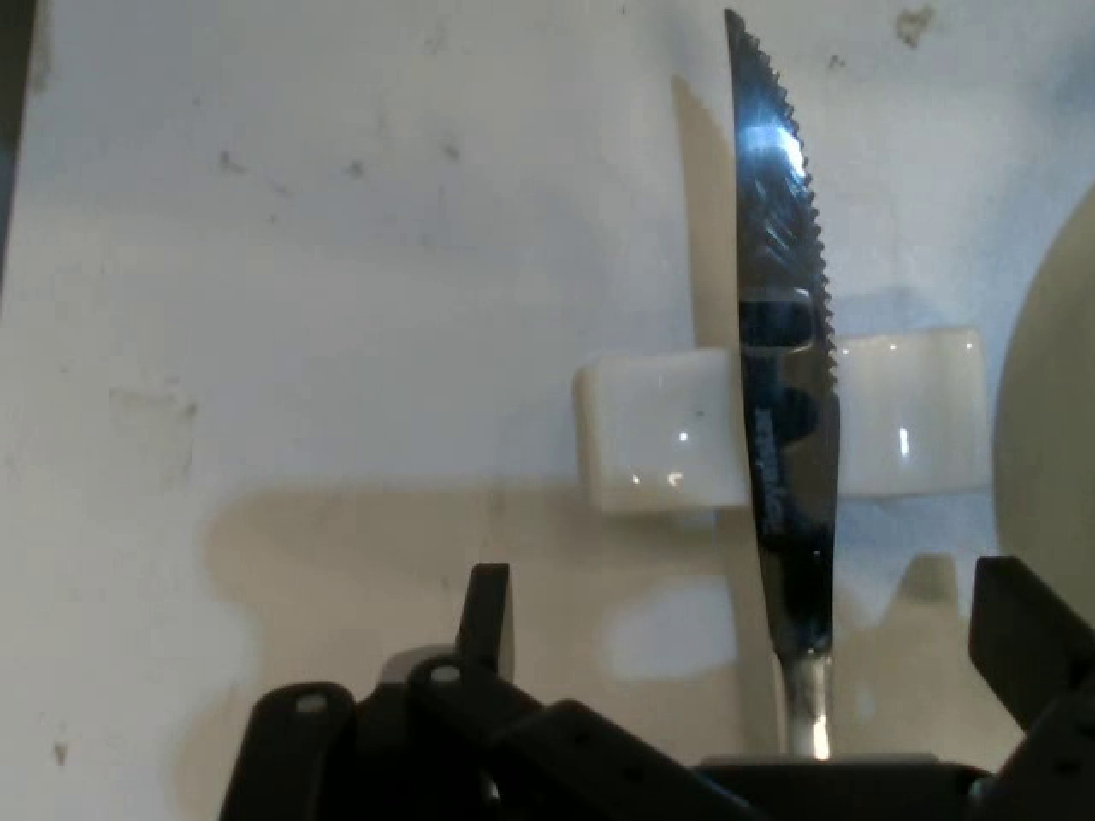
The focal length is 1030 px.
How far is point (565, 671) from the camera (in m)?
0.22
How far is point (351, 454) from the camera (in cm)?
22.2
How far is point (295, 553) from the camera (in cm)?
22.2
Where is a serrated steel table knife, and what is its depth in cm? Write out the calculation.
Location: (793, 409)
Endpoints: (742, 386), (831, 381)
Span in the image = sqrt((831 - 742)^2 + (386 - 381)^2) = 89 px
Actual span: about 1.7 cm
Depth = focal length * actual span / span in the image = 1030 * 1.7 / 89 = 19.7 cm
